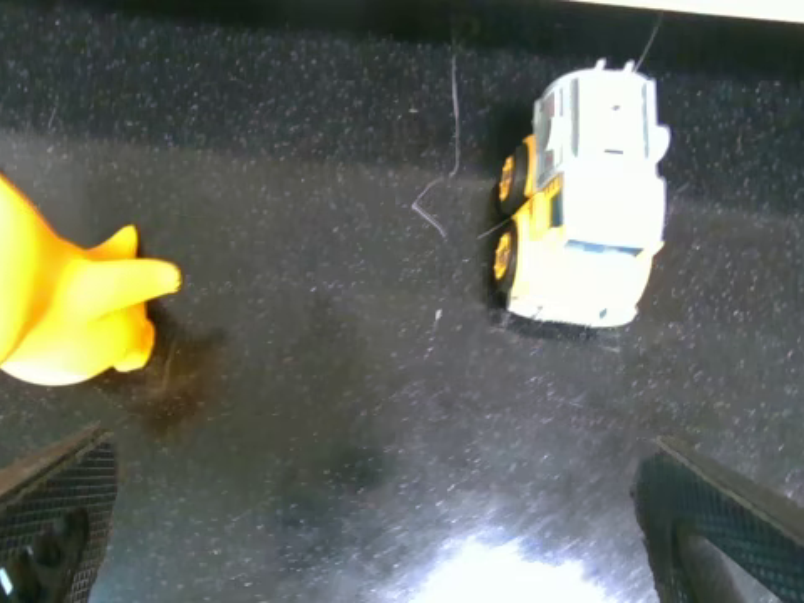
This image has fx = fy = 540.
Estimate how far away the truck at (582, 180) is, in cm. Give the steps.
Physical span ≈ 11.3 cm
Edges: (568, 323), (595, 65)
Span in pixels = √((595 - 568)² + (323 - 65)²) = 259 px
Depth = focal length · physical span / span in pixels = 540 · 11.3 / 259 = 23.6 cm
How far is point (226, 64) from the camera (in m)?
0.326
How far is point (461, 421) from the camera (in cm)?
25.7
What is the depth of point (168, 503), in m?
0.245
